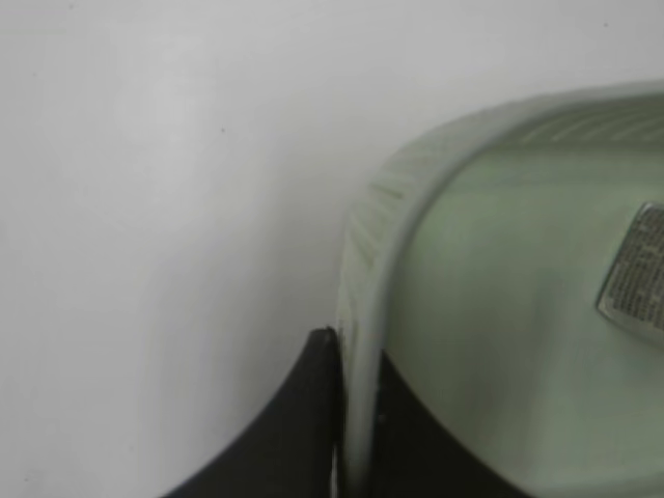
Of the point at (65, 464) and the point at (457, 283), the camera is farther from the point at (65, 464).
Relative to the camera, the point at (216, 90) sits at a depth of 21cm.
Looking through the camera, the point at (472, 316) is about 20cm away.
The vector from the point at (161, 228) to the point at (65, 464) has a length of 11cm.
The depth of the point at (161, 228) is 21cm.
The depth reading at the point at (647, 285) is 20cm.
